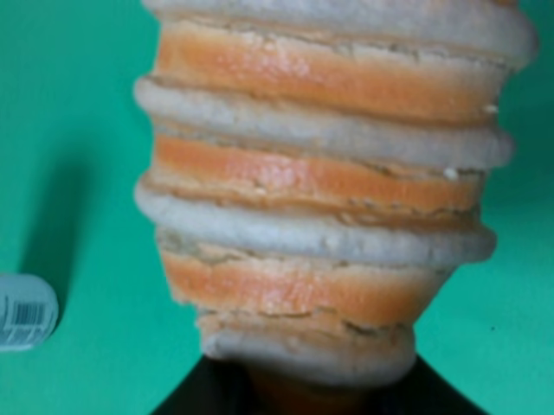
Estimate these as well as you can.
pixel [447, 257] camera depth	78 millimetres
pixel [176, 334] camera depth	323 millimetres
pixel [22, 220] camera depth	383 millimetres
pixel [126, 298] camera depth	339 millimetres
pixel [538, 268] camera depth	260 millimetres
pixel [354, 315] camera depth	78 millimetres
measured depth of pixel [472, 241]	81 millimetres
